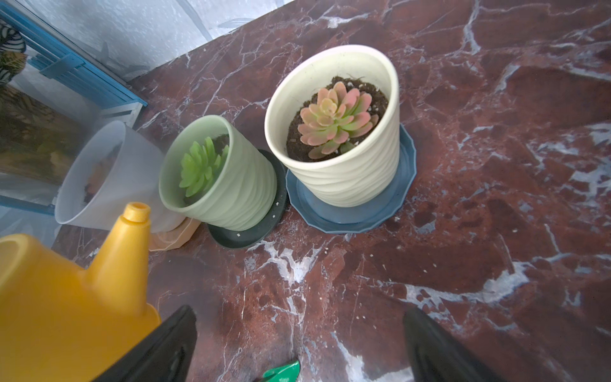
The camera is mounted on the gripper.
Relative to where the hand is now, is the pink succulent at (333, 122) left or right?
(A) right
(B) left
(A)

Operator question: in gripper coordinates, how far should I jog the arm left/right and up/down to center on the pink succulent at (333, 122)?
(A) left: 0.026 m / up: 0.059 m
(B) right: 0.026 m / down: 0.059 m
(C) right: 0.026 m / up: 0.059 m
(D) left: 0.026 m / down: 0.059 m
(C)

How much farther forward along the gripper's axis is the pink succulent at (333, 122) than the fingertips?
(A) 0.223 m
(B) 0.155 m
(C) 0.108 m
(C)

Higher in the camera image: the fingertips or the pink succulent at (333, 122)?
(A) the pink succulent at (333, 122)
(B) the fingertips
(A)

